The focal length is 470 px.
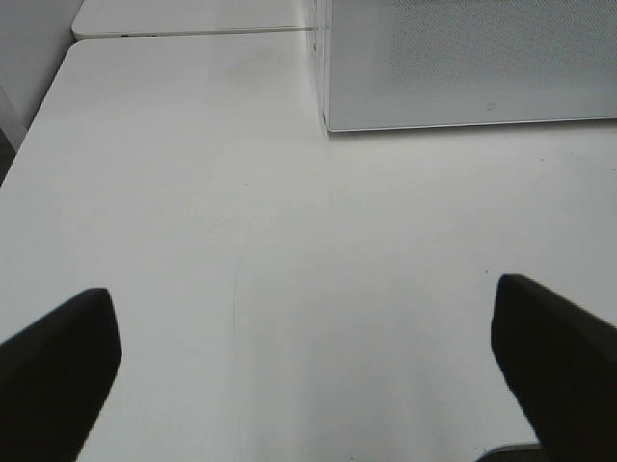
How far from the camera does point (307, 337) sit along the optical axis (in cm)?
38.2

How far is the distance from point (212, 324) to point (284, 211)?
0.14 metres

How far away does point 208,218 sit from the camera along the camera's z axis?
1.530 ft

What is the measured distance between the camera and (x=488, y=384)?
14.01 inches

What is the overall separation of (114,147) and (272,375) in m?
0.33

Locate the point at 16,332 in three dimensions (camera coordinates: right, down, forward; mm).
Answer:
(-235, 99, 389)

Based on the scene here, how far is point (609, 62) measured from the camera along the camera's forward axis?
1.586ft

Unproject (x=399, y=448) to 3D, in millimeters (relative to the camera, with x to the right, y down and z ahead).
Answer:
(64, 163, 329)

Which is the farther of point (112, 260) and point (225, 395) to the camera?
point (112, 260)

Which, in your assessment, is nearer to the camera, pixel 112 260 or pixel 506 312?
pixel 506 312

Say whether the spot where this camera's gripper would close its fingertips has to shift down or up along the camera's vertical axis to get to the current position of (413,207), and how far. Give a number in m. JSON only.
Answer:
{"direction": "up", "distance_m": 0.034}

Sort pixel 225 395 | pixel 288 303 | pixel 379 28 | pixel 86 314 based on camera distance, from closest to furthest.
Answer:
1. pixel 86 314
2. pixel 225 395
3. pixel 288 303
4. pixel 379 28

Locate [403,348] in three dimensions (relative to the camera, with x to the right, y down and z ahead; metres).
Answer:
(0.076, 0.109, 0.375)

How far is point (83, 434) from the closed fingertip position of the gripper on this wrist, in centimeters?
5.4

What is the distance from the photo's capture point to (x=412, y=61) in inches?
18.46

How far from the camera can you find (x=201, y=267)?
1.408 ft

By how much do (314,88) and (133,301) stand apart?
346mm

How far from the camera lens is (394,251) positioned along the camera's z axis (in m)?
0.44

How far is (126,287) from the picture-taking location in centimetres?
41.7

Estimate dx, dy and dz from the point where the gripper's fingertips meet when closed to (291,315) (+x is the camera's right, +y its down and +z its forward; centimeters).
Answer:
(-1.2, 5.6, 27.5)

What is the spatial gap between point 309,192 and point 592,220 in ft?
0.89

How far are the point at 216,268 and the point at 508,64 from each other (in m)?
0.35

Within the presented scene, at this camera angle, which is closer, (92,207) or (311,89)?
(92,207)

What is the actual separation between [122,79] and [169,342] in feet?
1.29

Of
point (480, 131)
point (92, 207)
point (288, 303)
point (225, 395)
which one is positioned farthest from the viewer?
point (480, 131)

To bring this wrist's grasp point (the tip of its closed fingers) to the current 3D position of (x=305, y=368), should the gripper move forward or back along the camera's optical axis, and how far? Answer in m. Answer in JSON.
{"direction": "forward", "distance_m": 0.245}

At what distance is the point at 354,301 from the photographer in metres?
0.40
